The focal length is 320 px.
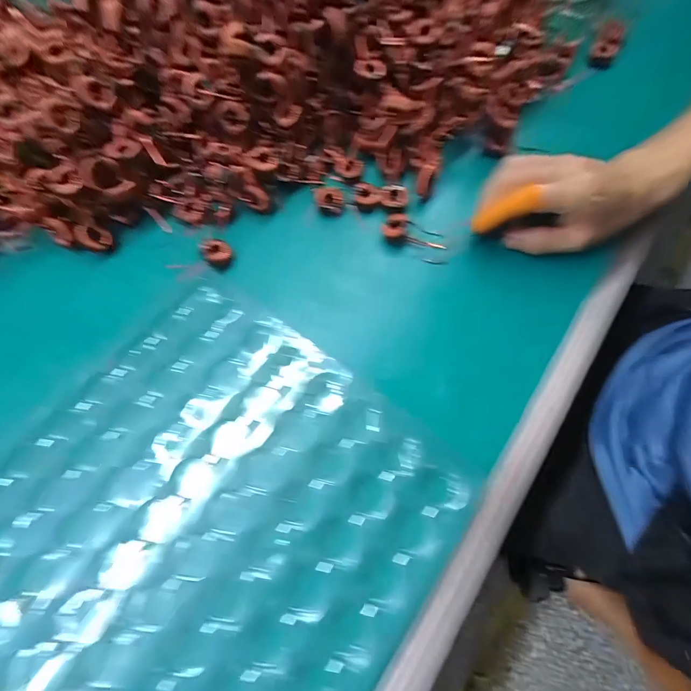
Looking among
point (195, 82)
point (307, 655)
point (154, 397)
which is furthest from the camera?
point (195, 82)

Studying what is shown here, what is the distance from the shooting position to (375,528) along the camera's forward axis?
20.8cm

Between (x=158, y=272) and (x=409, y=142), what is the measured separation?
10.44 inches

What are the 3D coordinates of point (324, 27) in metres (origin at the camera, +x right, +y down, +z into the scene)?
(-0.018, -0.268, 0.269)

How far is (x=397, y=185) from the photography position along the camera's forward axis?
0.311m

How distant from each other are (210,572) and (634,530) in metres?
0.392

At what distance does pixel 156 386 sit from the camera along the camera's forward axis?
250mm

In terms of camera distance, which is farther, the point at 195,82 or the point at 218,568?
the point at 195,82

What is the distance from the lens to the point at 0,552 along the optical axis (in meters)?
0.211

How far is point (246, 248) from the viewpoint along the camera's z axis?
298mm

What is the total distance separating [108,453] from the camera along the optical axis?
0.233 meters

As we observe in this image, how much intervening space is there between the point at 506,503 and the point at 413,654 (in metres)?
0.106

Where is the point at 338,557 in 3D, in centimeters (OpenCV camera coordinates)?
(-0.5, 13.5, 20.3)

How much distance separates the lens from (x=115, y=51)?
0.286 m

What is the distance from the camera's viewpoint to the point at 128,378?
253 mm

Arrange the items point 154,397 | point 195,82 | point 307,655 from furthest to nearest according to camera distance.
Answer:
1. point 195,82
2. point 154,397
3. point 307,655

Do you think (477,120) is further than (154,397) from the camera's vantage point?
Yes

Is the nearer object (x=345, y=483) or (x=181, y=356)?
(x=345, y=483)

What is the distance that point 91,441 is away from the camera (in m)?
0.237

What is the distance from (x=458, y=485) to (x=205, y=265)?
0.271 metres

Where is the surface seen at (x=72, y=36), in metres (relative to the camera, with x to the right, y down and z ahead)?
(-0.244, -0.276, 0.285)

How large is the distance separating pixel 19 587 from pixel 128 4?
46.2cm

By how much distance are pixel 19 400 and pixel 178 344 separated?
0.420ft
